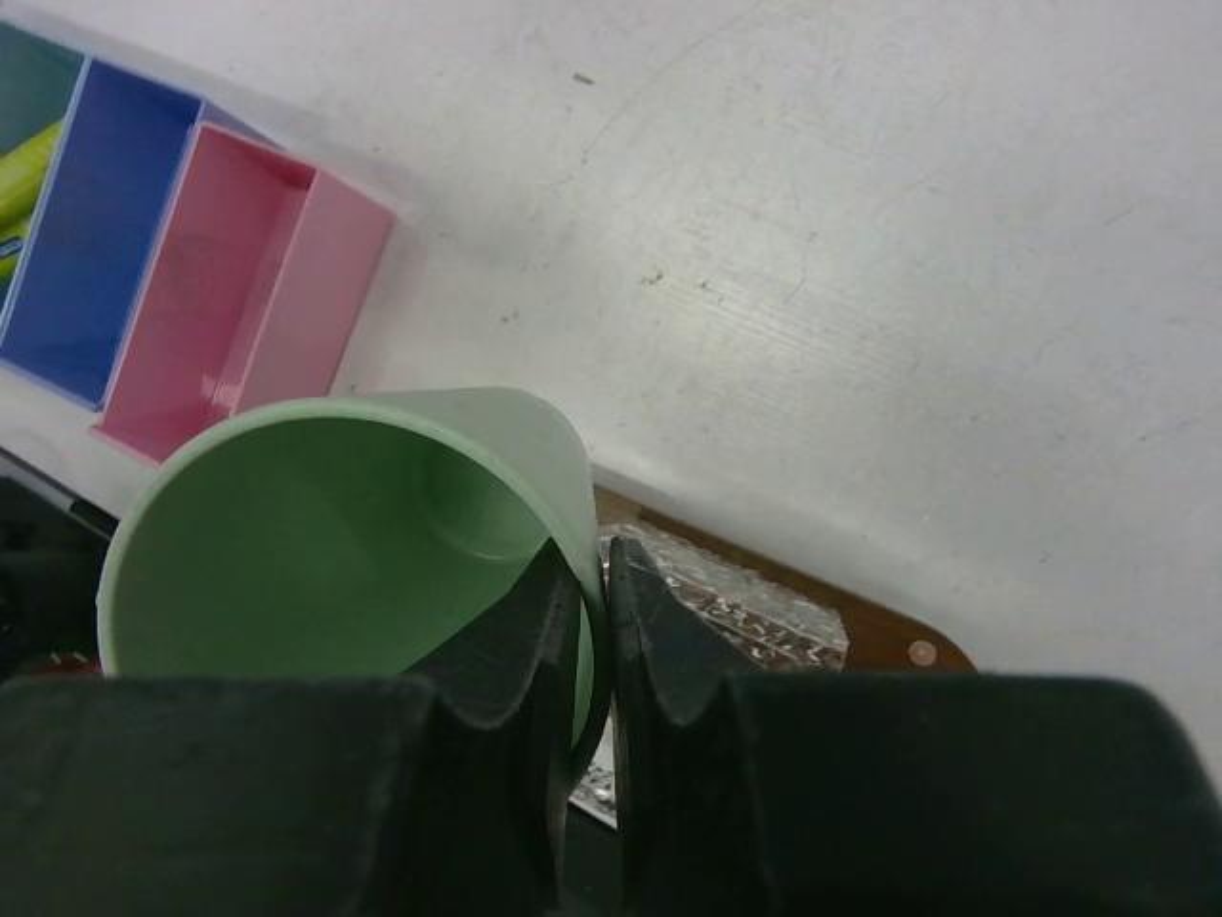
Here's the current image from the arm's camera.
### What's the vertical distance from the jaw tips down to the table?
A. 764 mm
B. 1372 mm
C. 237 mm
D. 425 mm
C

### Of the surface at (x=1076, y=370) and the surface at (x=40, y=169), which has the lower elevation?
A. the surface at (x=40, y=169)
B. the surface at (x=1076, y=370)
B

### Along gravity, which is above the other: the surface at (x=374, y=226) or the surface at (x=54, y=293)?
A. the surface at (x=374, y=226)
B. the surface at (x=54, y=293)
B

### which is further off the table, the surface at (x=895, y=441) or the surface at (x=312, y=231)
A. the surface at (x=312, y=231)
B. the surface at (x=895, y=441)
A

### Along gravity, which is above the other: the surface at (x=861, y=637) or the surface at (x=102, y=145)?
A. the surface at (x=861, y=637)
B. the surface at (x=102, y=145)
B

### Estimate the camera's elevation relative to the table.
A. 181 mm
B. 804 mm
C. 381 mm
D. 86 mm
C

